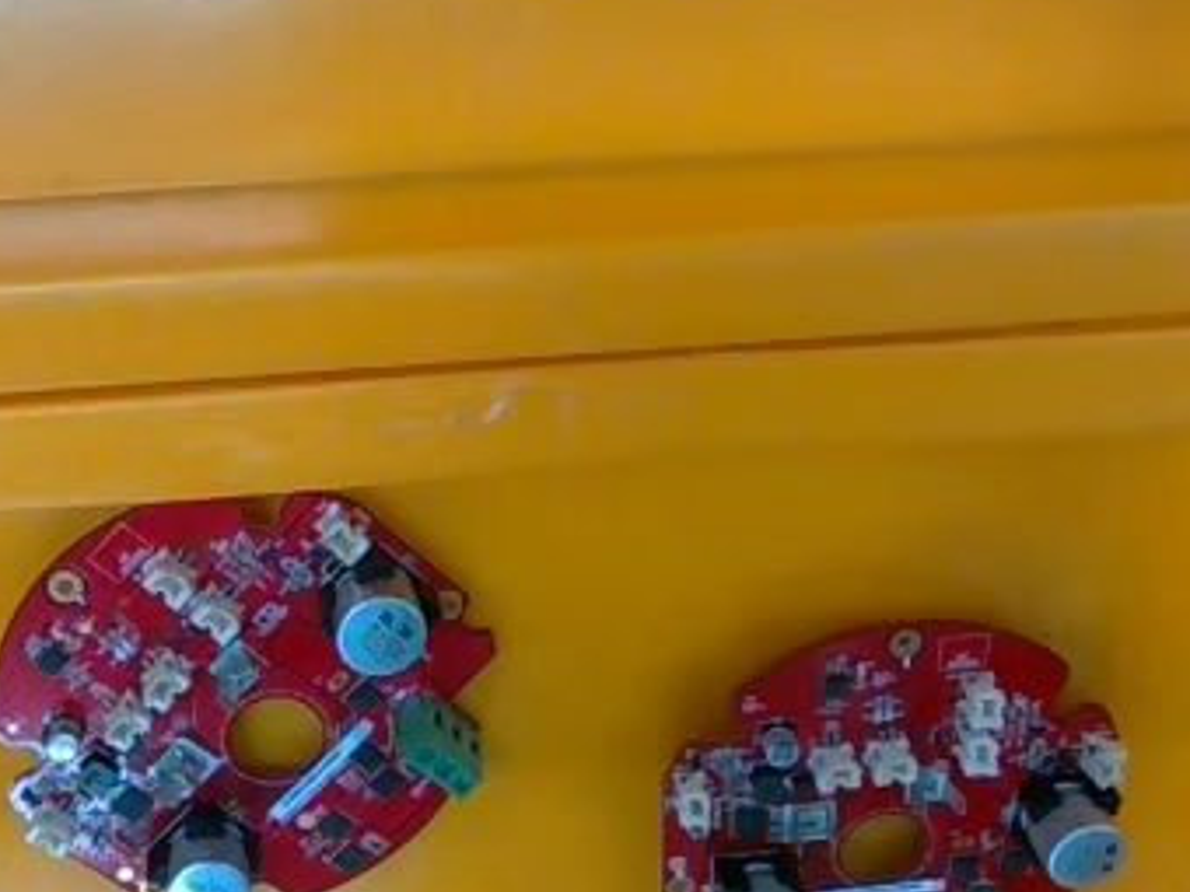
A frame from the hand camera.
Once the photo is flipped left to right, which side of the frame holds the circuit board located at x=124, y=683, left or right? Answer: right
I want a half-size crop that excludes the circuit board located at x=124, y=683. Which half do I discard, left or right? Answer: left
